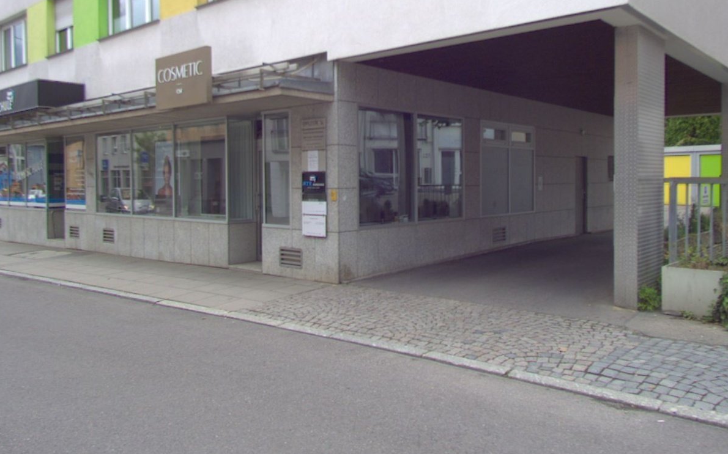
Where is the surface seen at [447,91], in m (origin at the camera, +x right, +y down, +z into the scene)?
(1.47, -2.31, 10.59)

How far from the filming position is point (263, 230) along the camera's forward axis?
9.79 metres

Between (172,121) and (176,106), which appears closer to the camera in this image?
(176,106)

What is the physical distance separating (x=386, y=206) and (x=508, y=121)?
3837 millimetres

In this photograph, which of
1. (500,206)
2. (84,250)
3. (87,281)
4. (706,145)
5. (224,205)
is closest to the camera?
(87,281)

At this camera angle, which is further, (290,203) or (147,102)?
(147,102)

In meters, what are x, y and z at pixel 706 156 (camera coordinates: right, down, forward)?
(14.43, -2.88, 25.35)

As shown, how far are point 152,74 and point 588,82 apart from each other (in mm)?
8232

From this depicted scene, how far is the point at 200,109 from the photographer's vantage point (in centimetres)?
984

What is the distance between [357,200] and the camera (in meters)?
8.95

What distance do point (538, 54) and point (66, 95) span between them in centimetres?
1023

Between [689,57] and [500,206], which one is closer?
[689,57]

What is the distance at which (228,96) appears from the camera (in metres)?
8.59

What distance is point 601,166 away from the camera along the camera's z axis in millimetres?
16177

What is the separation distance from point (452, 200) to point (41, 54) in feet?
36.1

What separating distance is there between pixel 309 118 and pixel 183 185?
4350 mm

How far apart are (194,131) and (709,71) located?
9503 mm

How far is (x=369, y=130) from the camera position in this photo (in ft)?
32.5

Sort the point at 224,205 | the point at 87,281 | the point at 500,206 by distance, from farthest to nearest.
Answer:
the point at 500,206 > the point at 224,205 > the point at 87,281

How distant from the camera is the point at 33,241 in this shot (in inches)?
630

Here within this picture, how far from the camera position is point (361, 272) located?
913 cm

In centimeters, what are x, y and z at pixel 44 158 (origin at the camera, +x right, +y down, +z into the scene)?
(-1001, -209, 1916)

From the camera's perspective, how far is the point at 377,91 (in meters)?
9.21
